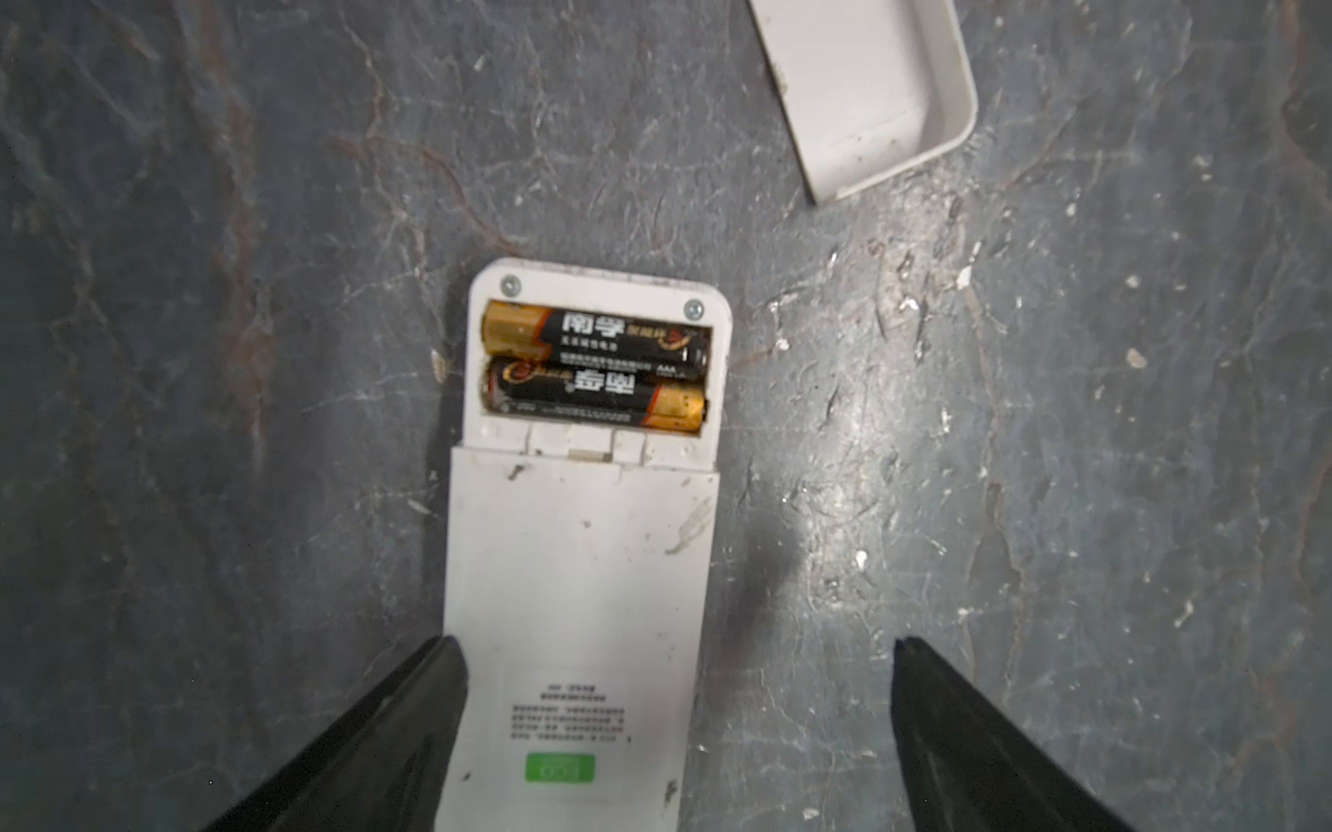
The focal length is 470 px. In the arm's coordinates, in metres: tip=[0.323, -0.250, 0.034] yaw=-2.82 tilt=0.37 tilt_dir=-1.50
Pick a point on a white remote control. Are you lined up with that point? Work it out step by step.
White remote control: pixel (576, 576)
Where the gripper would land: (666, 646)
Gap right in the image ~ -0.019 m
Gap up in the image ~ 0.016 m
Image right, in the arm's axes = (cos(yaw), sin(yaw)) = (cos(-2.82), sin(-2.82)) = (-0.949, -0.316)
Image up, in the arm's axes = (-sin(yaw), cos(yaw)) = (0.316, -0.949)
Move = gap right * image right + gap up * image up = -0.019 * (-0.949, -0.316) + 0.016 * (0.316, -0.949) = (0.023, -0.009) m
Target = tip + move = (0.323, -0.250) + (0.023, -0.009) = (0.346, -0.259) m
Length of the move = sqrt(0.023**2 + (-0.009)**2) = 0.025 m
Lined up (within 0.02 m)? 0.025 >= 0.02, so no
